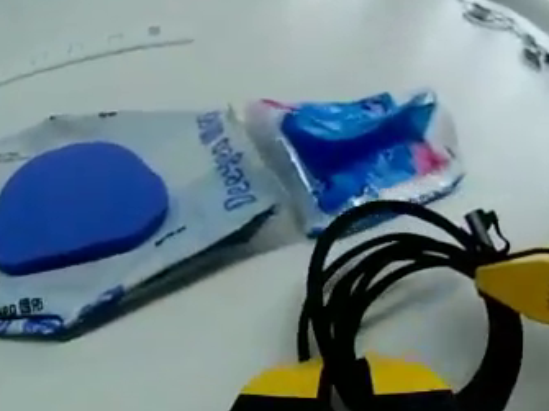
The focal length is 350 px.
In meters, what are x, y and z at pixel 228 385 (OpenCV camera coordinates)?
(-0.022, 0.074, 0.130)

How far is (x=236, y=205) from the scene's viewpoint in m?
0.167

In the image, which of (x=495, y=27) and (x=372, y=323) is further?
(x=495, y=27)

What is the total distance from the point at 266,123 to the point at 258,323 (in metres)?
0.105

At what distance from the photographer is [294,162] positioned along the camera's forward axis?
17.3cm

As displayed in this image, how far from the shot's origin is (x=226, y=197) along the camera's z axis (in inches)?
6.79

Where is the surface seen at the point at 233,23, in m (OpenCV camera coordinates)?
(-0.053, -0.204, 0.355)

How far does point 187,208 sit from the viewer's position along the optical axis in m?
0.175

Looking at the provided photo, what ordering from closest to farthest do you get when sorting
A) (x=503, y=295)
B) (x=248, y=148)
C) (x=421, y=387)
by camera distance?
(x=421, y=387)
(x=503, y=295)
(x=248, y=148)

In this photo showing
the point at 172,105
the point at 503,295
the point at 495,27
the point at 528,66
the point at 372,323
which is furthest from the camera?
the point at 495,27

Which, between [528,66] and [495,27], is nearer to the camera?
[528,66]

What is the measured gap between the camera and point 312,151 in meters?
0.190

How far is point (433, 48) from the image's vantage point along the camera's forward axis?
0.426 metres

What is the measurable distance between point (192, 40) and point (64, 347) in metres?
0.294

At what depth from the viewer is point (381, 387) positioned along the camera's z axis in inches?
3.18

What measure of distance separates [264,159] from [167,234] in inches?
2.55

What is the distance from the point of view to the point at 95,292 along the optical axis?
0.138 meters

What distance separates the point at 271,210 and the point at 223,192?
1.14 inches

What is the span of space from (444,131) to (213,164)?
0.581 feet

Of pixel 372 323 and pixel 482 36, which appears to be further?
pixel 482 36

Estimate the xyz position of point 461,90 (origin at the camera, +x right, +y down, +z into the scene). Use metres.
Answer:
(0.214, -0.138, 0.349)

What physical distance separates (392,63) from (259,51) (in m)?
0.152

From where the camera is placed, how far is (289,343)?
0.479 ft
